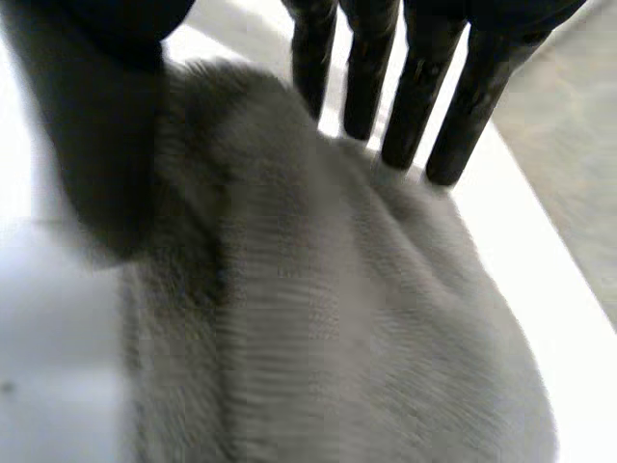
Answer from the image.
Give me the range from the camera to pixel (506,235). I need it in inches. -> Around 19.3 in.
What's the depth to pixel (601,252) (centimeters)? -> Depth: 57.7 cm.
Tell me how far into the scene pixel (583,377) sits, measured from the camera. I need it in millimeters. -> Roughly 396 mm from the viewpoint.
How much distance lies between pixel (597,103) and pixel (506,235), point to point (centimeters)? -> About 34.9 cm apart.
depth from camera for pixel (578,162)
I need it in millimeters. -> Pixel (578,162) sits about 633 mm away.
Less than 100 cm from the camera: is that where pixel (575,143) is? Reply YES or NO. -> YES
